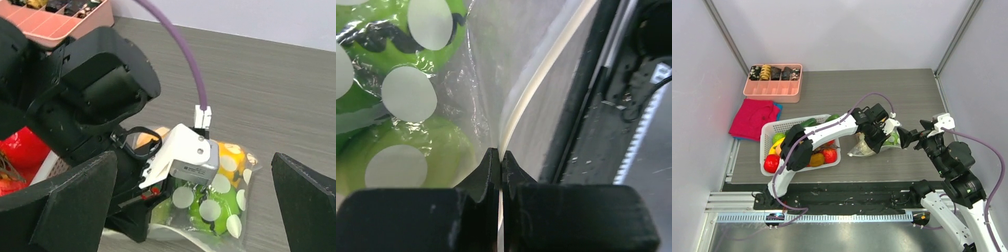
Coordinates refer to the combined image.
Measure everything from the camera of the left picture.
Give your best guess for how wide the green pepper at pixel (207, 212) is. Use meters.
0.073
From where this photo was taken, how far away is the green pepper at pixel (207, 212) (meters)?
0.370
